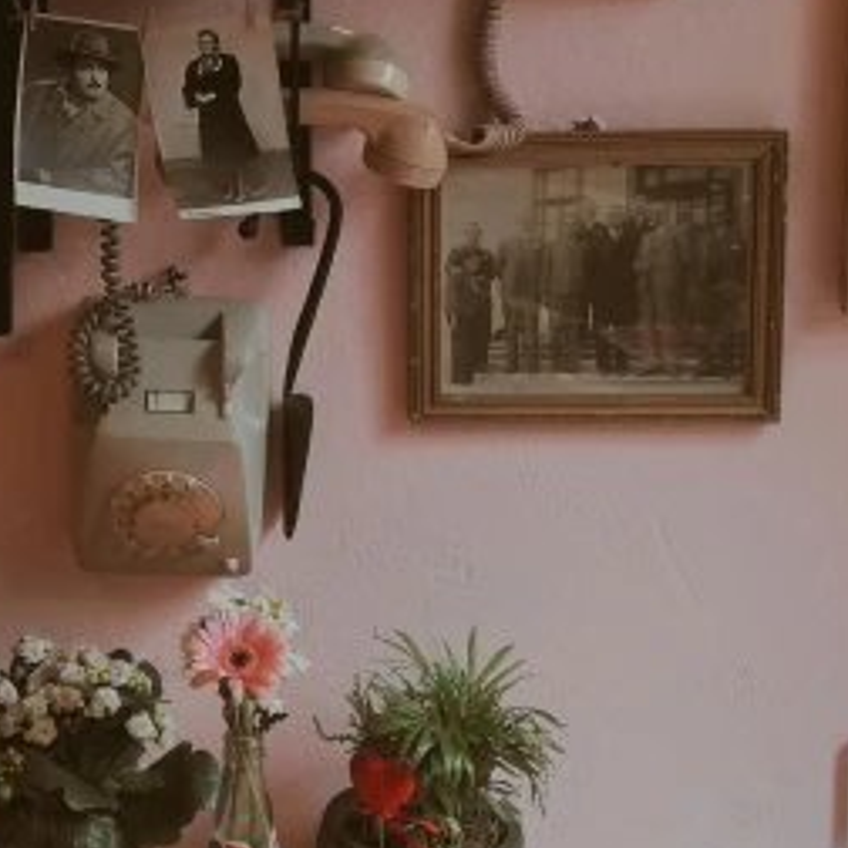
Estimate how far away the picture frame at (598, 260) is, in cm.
148.4
